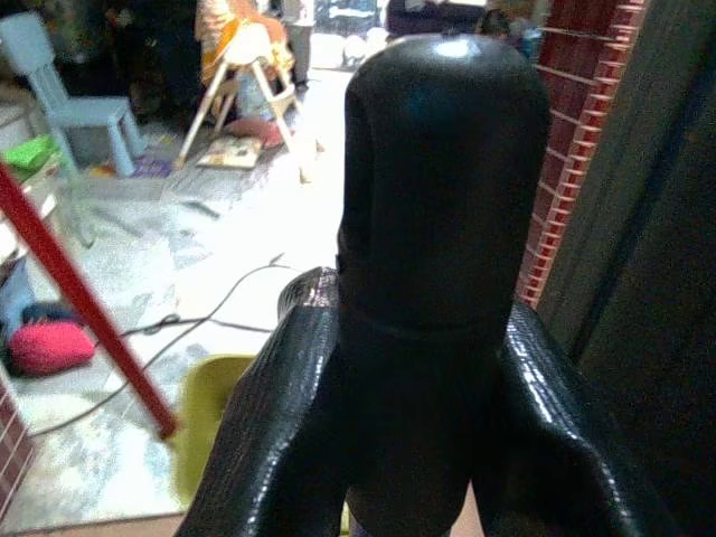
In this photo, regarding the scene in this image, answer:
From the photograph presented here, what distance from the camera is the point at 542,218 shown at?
694mm

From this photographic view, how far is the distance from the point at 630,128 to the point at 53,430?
1158 mm

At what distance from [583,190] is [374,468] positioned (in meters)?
0.661

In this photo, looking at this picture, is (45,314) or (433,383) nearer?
(433,383)

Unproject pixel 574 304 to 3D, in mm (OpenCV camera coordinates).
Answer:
(357, 68, 747)

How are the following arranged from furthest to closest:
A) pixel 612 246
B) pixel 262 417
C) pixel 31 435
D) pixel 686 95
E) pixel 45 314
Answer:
pixel 45 314 > pixel 31 435 > pixel 612 246 > pixel 686 95 > pixel 262 417

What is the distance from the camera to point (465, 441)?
0.223 ft

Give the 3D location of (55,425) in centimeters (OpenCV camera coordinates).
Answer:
(-62.3, 33.4, 93.8)

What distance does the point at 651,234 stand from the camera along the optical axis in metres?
0.652

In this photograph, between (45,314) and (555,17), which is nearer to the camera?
(555,17)

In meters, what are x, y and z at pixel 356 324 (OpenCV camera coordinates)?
(0.000, 0.008, 0.061)

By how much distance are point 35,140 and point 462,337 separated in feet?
4.301

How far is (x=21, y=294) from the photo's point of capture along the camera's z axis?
114.7cm

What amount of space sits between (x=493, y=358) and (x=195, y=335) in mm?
1236

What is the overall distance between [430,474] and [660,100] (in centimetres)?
66.7

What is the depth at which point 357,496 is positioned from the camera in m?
0.078

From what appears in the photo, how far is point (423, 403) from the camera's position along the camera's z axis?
0.062 meters

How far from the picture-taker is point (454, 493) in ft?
0.250

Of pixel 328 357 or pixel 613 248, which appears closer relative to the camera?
pixel 328 357

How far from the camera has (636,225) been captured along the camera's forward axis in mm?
658

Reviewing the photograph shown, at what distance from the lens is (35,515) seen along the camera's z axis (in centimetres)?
79.7

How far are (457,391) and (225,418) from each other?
0.031 meters

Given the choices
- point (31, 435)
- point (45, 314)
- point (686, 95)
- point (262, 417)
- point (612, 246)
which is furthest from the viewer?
point (45, 314)
